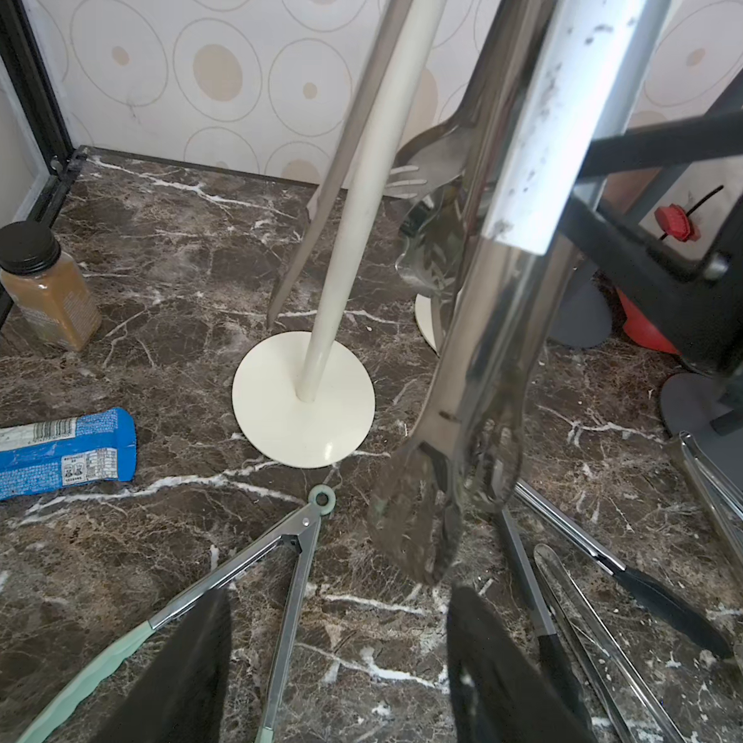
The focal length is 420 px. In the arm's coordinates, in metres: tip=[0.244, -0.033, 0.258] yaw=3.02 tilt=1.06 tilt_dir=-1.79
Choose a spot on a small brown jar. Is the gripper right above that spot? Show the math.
Small brown jar: pixel (39, 272)
Spot straight below the gripper: (279, 651)
Error right in the image ≈ -0.203 m
Error up in the image ≈ 0.229 m
Image right, in the arm's axes = (cos(yaw), sin(yaw)) = (cos(3.02), sin(3.02)) = (-0.993, 0.121)
Image up, in the arm's axes = (-sin(yaw), cos(yaw)) = (-0.121, -0.993)
Move = error right * image right + error up * image up = -0.203 * (-0.993, 0.121) + 0.229 * (-0.121, -0.993) = (0.174, -0.252) m
Goal = tip + move = (0.244, -0.033) + (0.174, -0.252) = (0.418, -0.285) m
Length of the move = sqrt(0.174^2 + (-0.252)^2) = 0.306 m
Lined up (within 0.02 m)? 0.306 >= 0.02, so no
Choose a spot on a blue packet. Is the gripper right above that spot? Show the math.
Blue packet: pixel (31, 459)
Spot straight below the gripper: (279, 651)
Error right in the image ≈ -0.201 m
Error up in the image ≈ 0.120 m
Image right, in the arm's axes = (cos(yaw), sin(yaw)) = (cos(3.02), sin(3.02)) = (-0.993, 0.121)
Image up, in the arm's axes = (-sin(yaw), cos(yaw)) = (-0.121, -0.993)
Move = error right * image right + error up * image up = -0.201 * (-0.993, 0.121) + 0.120 * (-0.121, -0.993) = (0.185, -0.143) m
Goal = tip + move = (0.244, -0.033) + (0.185, -0.143) = (0.429, -0.176) m
Length of the move = sqrt(0.185^2 + (-0.143)^2) = 0.234 m
Lined up (within 0.02 m)? 0.234 >= 0.02, so no
